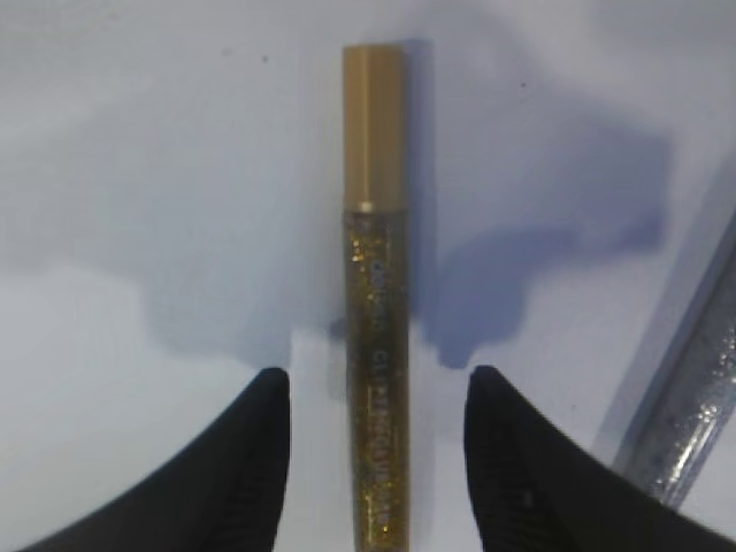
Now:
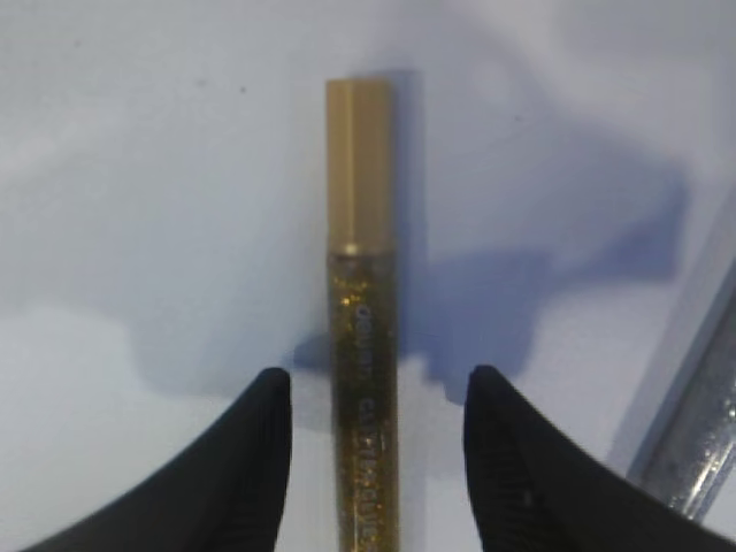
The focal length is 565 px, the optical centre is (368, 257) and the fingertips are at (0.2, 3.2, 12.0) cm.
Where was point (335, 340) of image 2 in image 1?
[350, 296]
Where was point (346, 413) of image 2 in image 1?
[361, 364]
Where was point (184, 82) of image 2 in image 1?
[207, 54]
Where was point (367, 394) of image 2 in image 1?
[381, 346]
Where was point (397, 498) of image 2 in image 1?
[407, 449]
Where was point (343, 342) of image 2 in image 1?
[358, 296]
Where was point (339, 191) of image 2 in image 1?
[355, 152]
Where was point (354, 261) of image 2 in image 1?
[369, 218]
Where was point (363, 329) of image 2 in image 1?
[378, 283]
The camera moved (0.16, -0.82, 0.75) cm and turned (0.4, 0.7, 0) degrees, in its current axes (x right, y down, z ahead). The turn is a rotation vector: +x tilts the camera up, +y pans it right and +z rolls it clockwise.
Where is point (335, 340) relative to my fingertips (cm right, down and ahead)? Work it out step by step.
Match in image 1: (350, 296)
Lens distortion: small
Without the rotation = (350, 296) rotated by (-0.4, -0.7, 0) degrees = (343, 300)
Parallax in y = 300 - 340 = -40 px
Pixels from centre = 300 - 257 = 43 px
Depth = (focal length · move down - pixels from centre · move ahead) / parallax = (565 · (-0.82) - 43 · 0.75) / (-40) = (-463.3 - 32.25) / (-40) = -495.55 / (-40) = 12.4 cm
Right of the camera = (x - centre x) · depth / focal length = (335 - 368) · 12.4 / 565 = -0.7 cm
Down from the camera = (y - centre y) · depth / focal length = (340 - 257) · 12.4 / 565 = 1.8 cm
From the fingertips = (right, down, depth) - fingertips = (-0.7, 1.8, 12.4) - (0.2, 3.2, 12.0) = (-0.9, -1.4, 0.4) cm
Between the fingers? maybe
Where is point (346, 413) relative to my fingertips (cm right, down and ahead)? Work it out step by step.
Match in image 1: (361, 364)
Lens distortion: small
Without the rotation = (361, 364) rotated by (-0.4, -0.7, 0) degrees = (354, 368)
Parallax in y = 368 - 413 = -45 px
Pixels from centre = 368 - 257 = 111 px
Depth = (focal length · move down - pixels from centre · move ahead) / parallax = (565 · (-0.82) - 111 · 0.75) / (-45) = (-463.3 - 83.25) / (-45) = -546.55 / (-45) = 12.1 cm
Right of the camera = (x - centre x) · depth / focal length = (346 - 368) · 12.1 / 565 = -0.5 cm
Down from the camera = (y - centre y) · depth / focal length = (413 - 257) · 12.1 / 565 = 3.3 cm
From the fingertips = (right, down, depth) - fingertips = (-0.5, 3.3, 12.1) - (0.2, 3.2, 12.0) = (-0.7, 0.1, 0.1) cm
Between the fingers? yes
